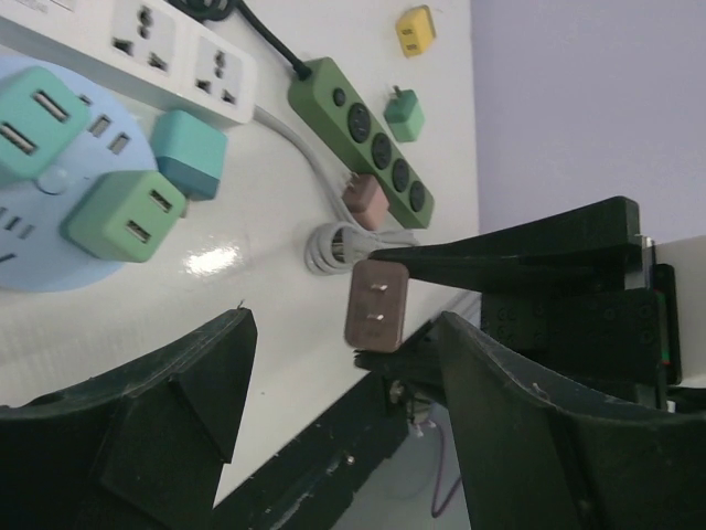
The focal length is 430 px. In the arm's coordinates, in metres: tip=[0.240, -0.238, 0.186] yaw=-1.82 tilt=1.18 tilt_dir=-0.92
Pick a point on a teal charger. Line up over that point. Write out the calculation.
Teal charger: pixel (190, 148)
Where the gripper would land: (96, 281)
Offset right in the image ≈ 0.044 m
Offset up in the image ≈ 0.079 m
Image right, in the arm's axes = (cos(yaw), sin(yaw)) = (cos(-1.82), sin(-1.82)) = (-0.247, -0.969)
Image up, in the arm's axes = (-sin(yaw), cos(yaw)) = (0.969, -0.247)
Move = offset right · image right + offset up · image up = 0.044 · (-0.247, -0.969) + 0.079 · (0.969, -0.247) = (0.066, -0.062) m
New position = tip + move = (0.240, -0.238) + (0.066, -0.062) = (0.306, -0.300) m
Length of the move = √(0.066² + (-0.062)²) = 0.091 m
Already lined up (within 0.02 m)? 0.091 ≥ 0.02, so no
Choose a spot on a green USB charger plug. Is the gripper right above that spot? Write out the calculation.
Green USB charger plug: pixel (126, 215)
Where the gripper would land: (96, 281)
Offset right in the image ≈ -0.021 m, after correcting for the viewing angle (in raw pixels, the point is right of the landing spot)
Offset up in the image ≈ 0.036 m
Image right, in the arm's axes = (cos(yaw), sin(yaw)) = (cos(-1.82), sin(-1.82)) = (-0.247, -0.969)
Image up, in the arm's axes = (-sin(yaw), cos(yaw)) = (0.969, -0.247)
Move = offset right · image right + offset up · image up = -0.021 · (-0.247, -0.969) + 0.036 · (0.969, -0.247) = (0.040, 0.011) m
New position = tip + move = (0.240, -0.238) + (0.040, 0.011) = (0.280, -0.227) m
Length of the move = √(0.040² + 0.011²) = 0.041 m
Lined up (within 0.02 m)? 0.041 ≥ 0.02, so no
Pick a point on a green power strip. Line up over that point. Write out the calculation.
Green power strip: pixel (324, 99)
Where the gripper would land: (96, 281)
Offset right in the image ≈ 0.169 m
Offset up in the image ≈ 0.139 m
Image right, in the arm's axes = (cos(yaw), sin(yaw)) = (cos(-1.82), sin(-1.82)) = (-0.247, -0.969)
Image up, in the arm's axes = (-sin(yaw), cos(yaw)) = (0.969, -0.247)
Move = offset right · image right + offset up · image up = 0.169 · (-0.247, -0.969) + 0.139 · (0.969, -0.247) = (0.093, -0.198) m
New position = tip + move = (0.240, -0.238) + (0.093, -0.198) = (0.333, -0.436) m
Length of the move = √(0.093² + (-0.198)²) = 0.219 m
Already lined up (within 0.02 m)? 0.219 ≥ 0.02, so no
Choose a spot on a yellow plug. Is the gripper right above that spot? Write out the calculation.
Yellow plug: pixel (415, 28)
Where the gripper would land: (96, 281)
Offset right in the image ≈ 0.336 m
Offset up in the image ≈ 0.262 m
Image right, in the arm's axes = (cos(yaw), sin(yaw)) = (cos(-1.82), sin(-1.82)) = (-0.247, -0.969)
Image up, in the arm's axes = (-sin(yaw), cos(yaw)) = (0.969, -0.247)
Move = offset right · image right + offset up · image up = 0.336 · (-0.247, -0.969) + 0.262 · (0.969, -0.247) = (0.171, -0.390) m
New position = tip + move = (0.240, -0.238) + (0.171, -0.390) = (0.411, -0.628) m
Length of the move = √(0.171² + (-0.390)²) = 0.426 m
Lined up (within 0.02 m)? 0.426 ≥ 0.02, so no
